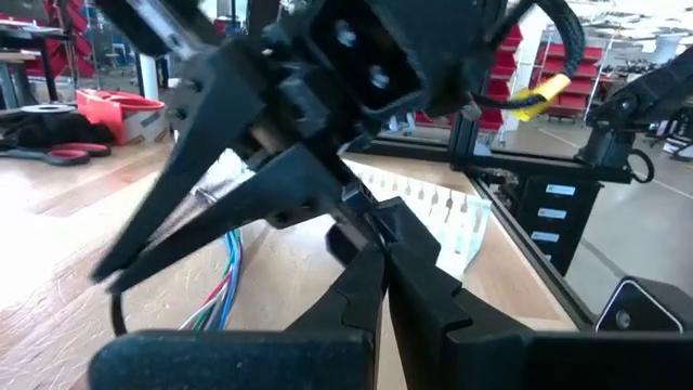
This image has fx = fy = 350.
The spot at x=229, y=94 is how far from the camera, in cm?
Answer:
12.1
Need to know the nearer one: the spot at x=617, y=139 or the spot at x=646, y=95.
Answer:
spot at x=646, y=95
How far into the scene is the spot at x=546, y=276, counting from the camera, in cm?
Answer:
28.3
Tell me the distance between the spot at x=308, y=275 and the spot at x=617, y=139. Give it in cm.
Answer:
57.6
